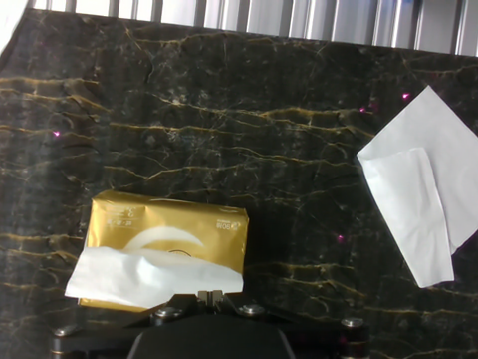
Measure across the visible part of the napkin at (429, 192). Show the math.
Real size ≈ 13.0 cm
Edge pixels: (376, 135), (470, 235)
Apparent size = √((470 − 376)² + (235 − 135)²) = 137 px
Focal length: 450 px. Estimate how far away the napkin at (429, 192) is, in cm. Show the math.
Depth = focal length × real size ÷ apparent size = 450 × 13.0 ÷ 137 = 42.7 cm
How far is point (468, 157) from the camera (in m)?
0.42
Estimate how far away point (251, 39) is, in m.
0.42
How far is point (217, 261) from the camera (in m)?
0.37
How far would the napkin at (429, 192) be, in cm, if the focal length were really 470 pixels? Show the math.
Depth = focal length × real size ÷ apparent size = 470 × 13.0 ÷ 137 = 44.6 cm
